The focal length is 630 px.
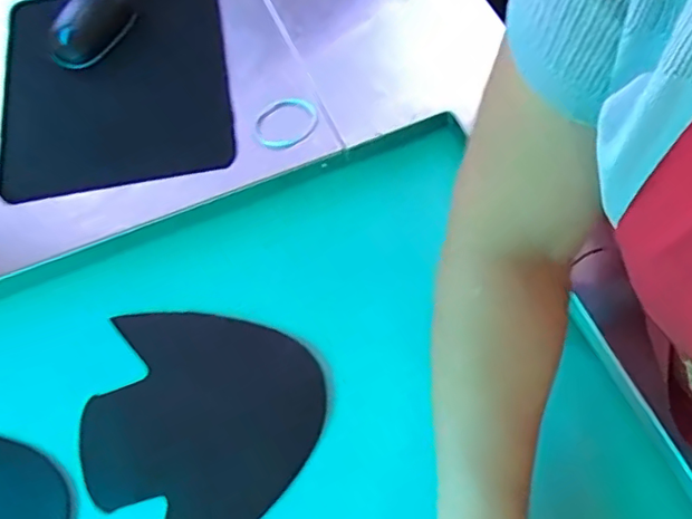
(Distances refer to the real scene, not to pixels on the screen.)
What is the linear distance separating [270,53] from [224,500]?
1.373 feet

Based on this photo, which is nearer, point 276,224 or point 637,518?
point 637,518

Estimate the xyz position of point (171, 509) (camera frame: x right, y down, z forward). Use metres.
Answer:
(-0.126, 0.181, 0.456)

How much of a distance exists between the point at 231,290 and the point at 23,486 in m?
0.212

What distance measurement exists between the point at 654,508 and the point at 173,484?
0.346m

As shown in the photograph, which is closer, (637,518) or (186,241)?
(637,518)

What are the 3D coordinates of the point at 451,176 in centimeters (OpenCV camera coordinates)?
(9.6, -7.5, 57.4)

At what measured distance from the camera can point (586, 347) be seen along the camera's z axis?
0.468 meters

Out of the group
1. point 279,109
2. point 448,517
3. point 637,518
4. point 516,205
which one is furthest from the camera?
point 279,109

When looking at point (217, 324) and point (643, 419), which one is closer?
point (643, 419)

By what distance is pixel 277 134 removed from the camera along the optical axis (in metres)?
0.589

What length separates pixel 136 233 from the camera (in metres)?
0.544

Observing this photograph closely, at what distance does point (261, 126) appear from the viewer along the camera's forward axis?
1.911 ft

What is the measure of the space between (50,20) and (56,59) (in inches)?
2.32

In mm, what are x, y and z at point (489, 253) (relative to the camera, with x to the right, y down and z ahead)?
(77, -3, 337)

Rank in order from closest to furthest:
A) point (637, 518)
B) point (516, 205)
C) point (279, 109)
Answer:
point (516, 205), point (637, 518), point (279, 109)

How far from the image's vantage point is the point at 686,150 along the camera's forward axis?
0.214 m

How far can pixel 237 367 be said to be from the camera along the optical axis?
502 mm

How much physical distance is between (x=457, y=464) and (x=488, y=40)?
55.9 centimetres

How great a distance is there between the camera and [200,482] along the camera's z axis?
46.6cm

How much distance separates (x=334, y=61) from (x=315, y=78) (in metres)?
0.033

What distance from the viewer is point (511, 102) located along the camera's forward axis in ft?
0.993

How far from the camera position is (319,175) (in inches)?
22.48
